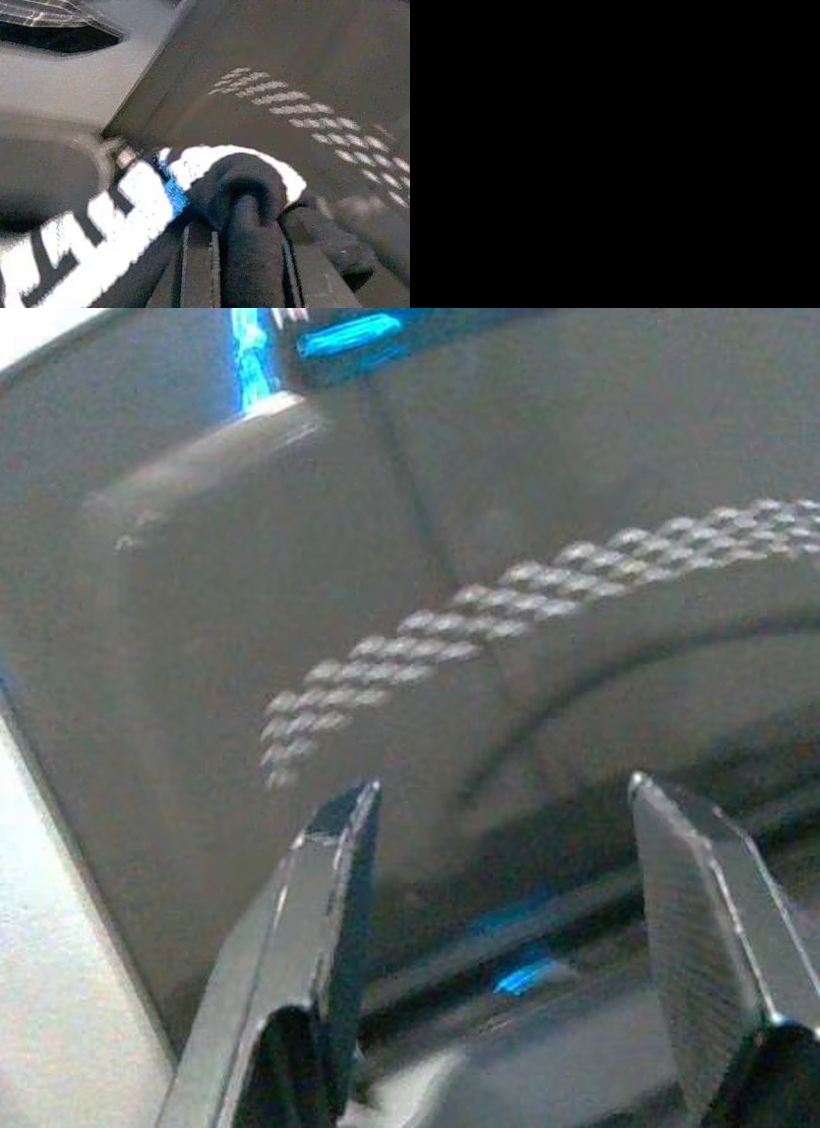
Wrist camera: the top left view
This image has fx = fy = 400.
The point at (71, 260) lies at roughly 11.9 centimeters from the camera.
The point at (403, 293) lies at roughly 26.6 centimeters from the camera.
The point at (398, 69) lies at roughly 29.0 centimeters from the camera.
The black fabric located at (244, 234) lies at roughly 8.7 centimeters from the camera.
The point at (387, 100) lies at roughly 29.1 centimeters from the camera.
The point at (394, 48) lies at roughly 29.4 centimeters from the camera.
